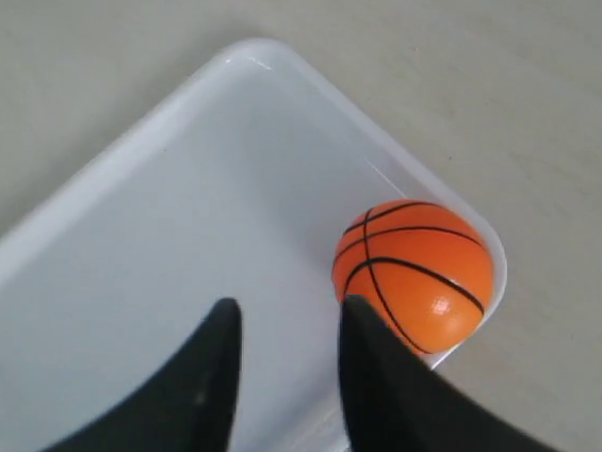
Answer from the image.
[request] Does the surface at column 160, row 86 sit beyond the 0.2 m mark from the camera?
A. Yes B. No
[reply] A.
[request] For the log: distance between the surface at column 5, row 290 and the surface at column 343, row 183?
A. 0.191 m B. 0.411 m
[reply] A.
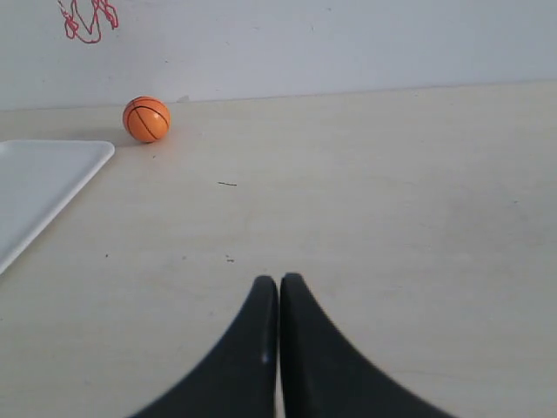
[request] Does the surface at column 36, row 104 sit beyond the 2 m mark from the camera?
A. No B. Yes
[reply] A.
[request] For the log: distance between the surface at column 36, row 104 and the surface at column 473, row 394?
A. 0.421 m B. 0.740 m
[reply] B.
